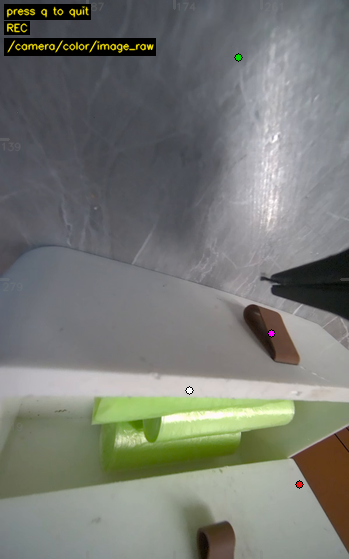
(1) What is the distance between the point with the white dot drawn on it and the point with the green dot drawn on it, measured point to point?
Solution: roughly 0.135 m
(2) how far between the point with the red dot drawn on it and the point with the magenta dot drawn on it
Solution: It's about 0.175 m.
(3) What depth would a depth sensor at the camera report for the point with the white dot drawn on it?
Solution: I'd estimate 0.072 m.
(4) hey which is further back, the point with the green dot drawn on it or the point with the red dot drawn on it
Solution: The point with the red dot drawn on it is the more distant one.
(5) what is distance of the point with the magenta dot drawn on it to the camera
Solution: 0.112 m.
